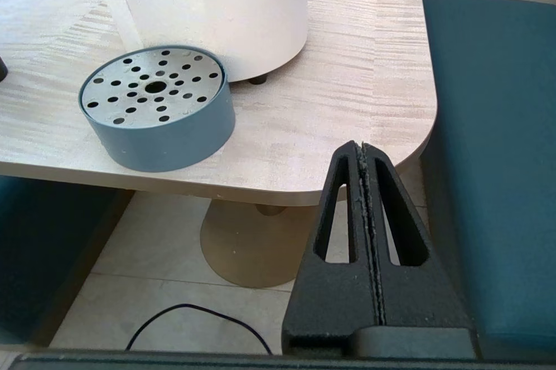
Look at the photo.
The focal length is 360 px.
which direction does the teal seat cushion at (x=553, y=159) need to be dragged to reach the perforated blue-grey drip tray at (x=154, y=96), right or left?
left

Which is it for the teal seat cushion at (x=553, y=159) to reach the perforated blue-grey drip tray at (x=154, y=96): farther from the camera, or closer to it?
closer

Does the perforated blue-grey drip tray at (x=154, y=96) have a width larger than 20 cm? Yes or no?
No

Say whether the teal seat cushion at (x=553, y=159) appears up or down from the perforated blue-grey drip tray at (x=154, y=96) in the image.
down

